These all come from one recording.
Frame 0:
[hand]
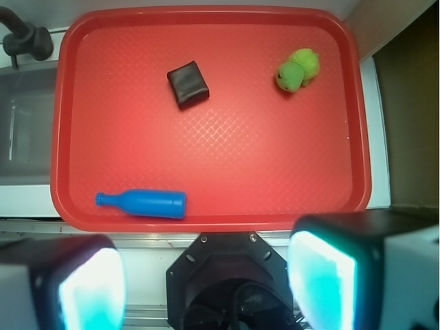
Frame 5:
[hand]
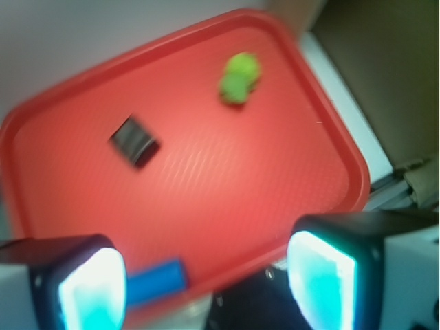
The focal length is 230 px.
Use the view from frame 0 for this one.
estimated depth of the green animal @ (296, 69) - 27.9 centimetres
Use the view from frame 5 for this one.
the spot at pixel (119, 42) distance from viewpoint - 27.7 centimetres
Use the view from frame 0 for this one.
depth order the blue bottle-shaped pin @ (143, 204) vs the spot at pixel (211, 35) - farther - the spot at pixel (211, 35)
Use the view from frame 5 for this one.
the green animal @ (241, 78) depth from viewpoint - 26.2 centimetres
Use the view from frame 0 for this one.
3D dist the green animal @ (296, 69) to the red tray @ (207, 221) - 22.1 centimetres
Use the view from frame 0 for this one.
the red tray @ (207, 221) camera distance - 28.1 centimetres
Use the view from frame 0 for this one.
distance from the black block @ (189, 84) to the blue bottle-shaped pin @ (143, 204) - 15.8 centimetres
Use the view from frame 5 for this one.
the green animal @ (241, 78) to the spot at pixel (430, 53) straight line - 18.7 centimetres
